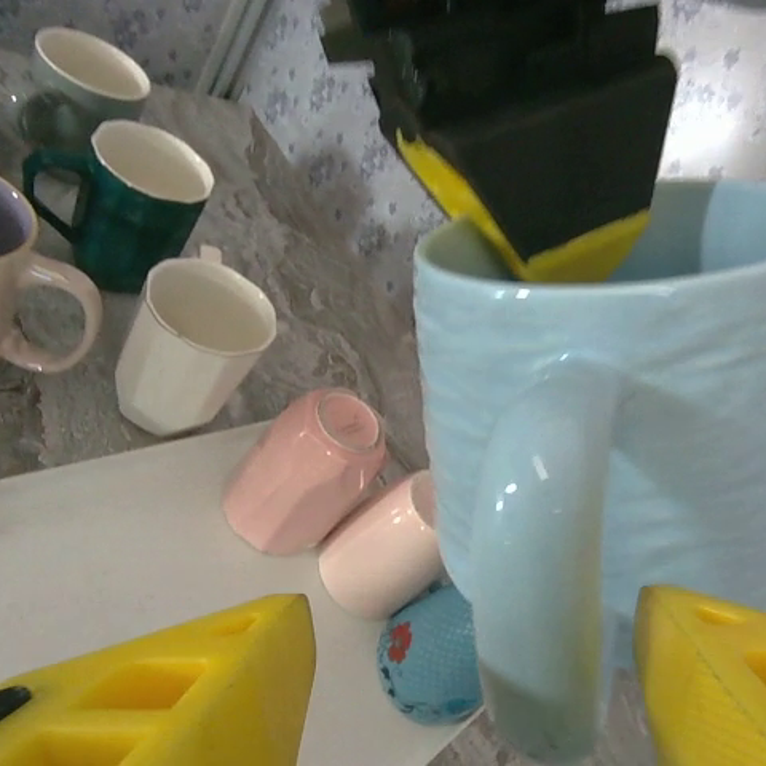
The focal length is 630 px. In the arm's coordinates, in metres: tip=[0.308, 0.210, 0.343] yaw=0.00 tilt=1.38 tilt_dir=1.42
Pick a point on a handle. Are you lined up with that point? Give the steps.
Handle: at (538, 527)
Where the gripper would land if lowered straight down: (475, 619)
Offset right in the picture ≈ -0.004 m
Offset up in the picture ≈ 0.002 m
Picture right, in the arm's axes = (cos(yaw), sin(yaw)) = (cos(0.00), sin(0.00)) = (1.000, 0.000)
Picture up, in the arm's axes = (-sin(yaw), cos(yaw)) = (0.000, 1.000)
Move = offset right * picture right + offset up * picture up = -0.004 * (1.000, 0.000) + 0.002 * (0.000, 1.000) = (-0.004, 0.002) m
Target = tip + move = (0.308, 0.210) + (-0.004, 0.002) = (0.304, 0.212) m
Length of the move = sqrt((-0.004)^2 + 0.002^2) = 0.004 m
Lined up (within 0.02 m)? 0.004 < 0.02, so yes
